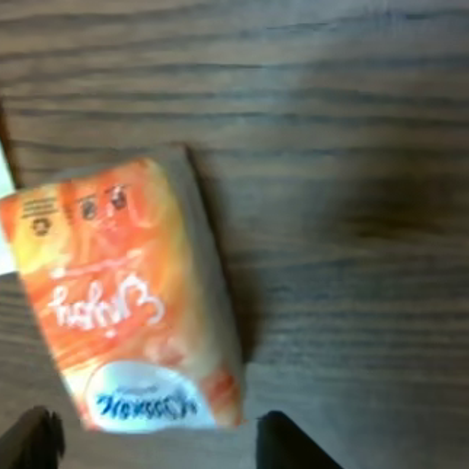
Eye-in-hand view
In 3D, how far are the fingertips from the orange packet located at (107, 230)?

Around 47 mm, I'd say.

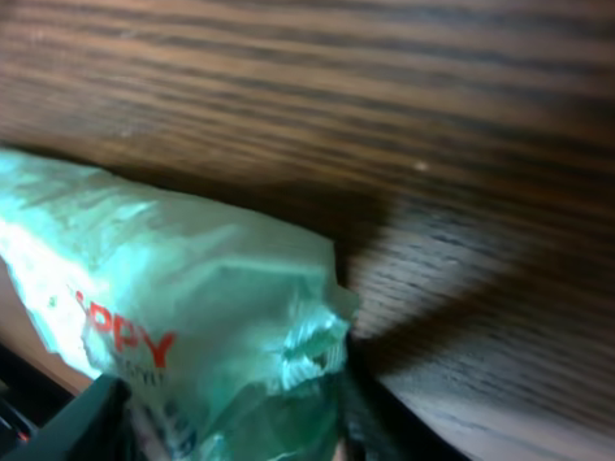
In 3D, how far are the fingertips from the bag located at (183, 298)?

Around 36 mm, I'd say.

